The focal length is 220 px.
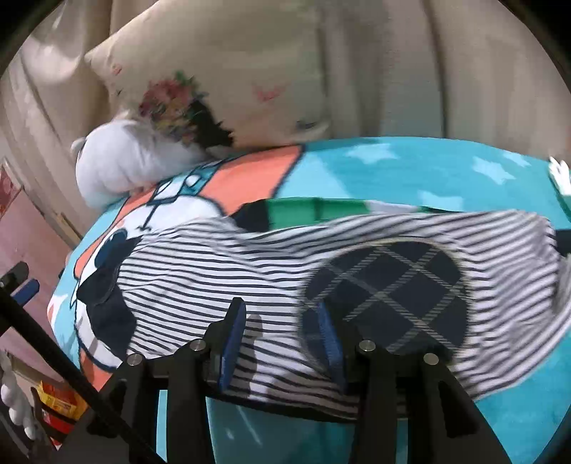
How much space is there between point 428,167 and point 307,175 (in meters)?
0.134

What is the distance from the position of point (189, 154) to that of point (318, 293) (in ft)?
1.069

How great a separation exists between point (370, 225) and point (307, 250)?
46 millimetres

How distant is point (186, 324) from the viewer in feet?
0.449

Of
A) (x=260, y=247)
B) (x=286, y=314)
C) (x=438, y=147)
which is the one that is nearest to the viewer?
(x=286, y=314)

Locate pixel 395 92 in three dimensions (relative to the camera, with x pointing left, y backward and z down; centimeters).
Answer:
(-14.8, -20.5, -19.9)

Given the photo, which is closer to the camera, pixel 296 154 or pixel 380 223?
pixel 380 223

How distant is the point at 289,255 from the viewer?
0.156 meters

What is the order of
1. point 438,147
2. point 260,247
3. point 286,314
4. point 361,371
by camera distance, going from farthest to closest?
point 438,147
point 260,247
point 286,314
point 361,371

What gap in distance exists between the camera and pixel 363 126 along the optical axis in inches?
10.59

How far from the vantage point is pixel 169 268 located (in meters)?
0.169

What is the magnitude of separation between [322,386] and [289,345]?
0.030m

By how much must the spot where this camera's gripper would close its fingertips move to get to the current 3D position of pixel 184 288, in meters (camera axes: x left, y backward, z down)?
(0.077, -0.028, -0.003)

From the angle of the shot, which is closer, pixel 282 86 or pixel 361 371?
pixel 361 371

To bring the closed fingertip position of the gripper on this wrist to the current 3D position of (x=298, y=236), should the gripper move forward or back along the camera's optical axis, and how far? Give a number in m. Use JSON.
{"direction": "forward", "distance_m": 0.022}

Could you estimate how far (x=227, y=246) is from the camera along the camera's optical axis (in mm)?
175

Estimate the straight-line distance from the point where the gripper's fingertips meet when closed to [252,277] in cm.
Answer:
3.6

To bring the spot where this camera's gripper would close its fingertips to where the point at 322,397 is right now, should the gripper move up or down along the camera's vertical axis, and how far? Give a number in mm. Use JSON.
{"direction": "down", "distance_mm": 38}

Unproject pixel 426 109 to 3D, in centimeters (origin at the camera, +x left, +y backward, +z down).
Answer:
(-19.4, -20.3, -18.2)

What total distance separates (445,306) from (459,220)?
0.211 feet

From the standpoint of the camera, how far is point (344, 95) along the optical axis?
232 mm

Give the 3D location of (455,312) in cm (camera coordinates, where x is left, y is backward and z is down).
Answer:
(-9.0, -8.3, 3.5)

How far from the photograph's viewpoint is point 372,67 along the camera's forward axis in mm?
192

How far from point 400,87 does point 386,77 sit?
22 mm

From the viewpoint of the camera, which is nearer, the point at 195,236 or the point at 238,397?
the point at 238,397

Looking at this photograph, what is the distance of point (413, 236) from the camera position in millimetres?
121

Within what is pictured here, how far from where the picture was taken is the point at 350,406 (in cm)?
7.8
